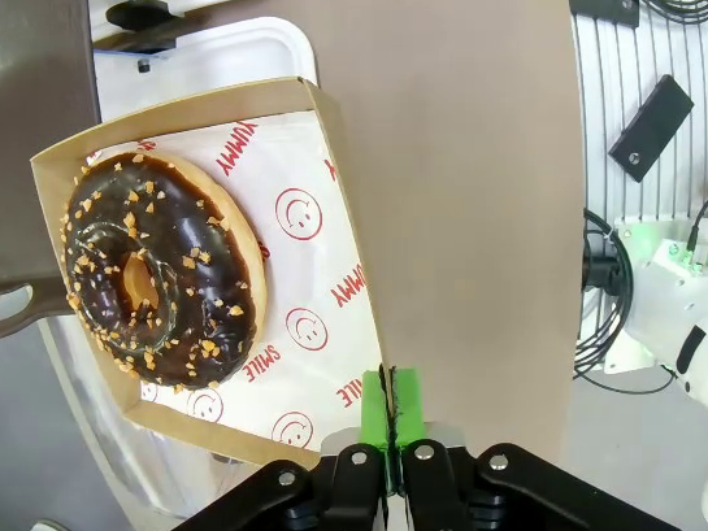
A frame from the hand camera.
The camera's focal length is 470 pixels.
**What's the range from the camera to the open cardboard box near 350,286 (cm)?**
15.5 cm

**Does the spot at pixel 587,242 lie beyond 85 cm of the camera? Reply YES or NO.**
NO

**Which is the far one, the spot at pixel 522,64 or the spot at pixel 70,481?**
The spot at pixel 70,481

**what is distance between the open cardboard box near 350,286 and the spot at pixel 70,481
[cm]**
253.7 cm

